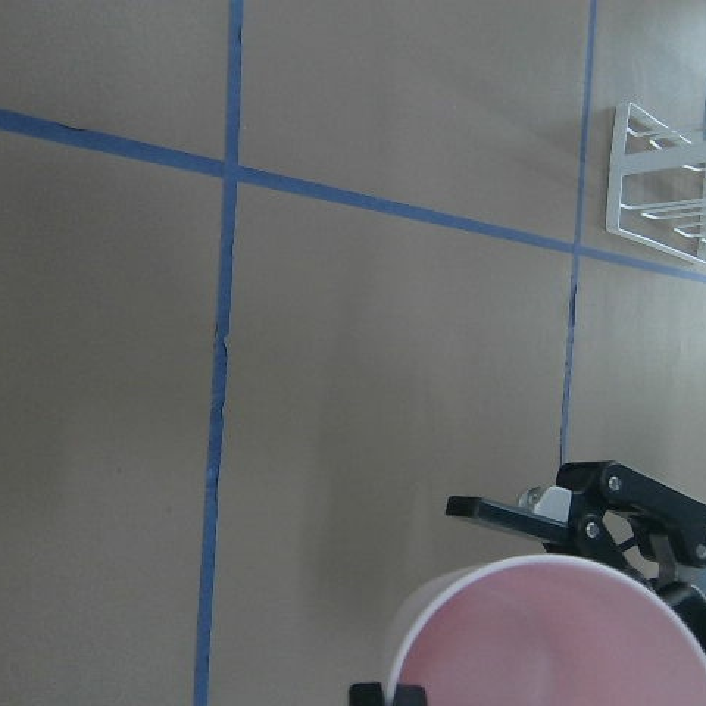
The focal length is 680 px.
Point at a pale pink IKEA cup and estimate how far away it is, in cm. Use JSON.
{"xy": [546, 628], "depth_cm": 24.7}
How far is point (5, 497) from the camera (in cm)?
34.2
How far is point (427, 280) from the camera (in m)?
0.534
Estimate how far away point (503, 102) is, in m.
0.581
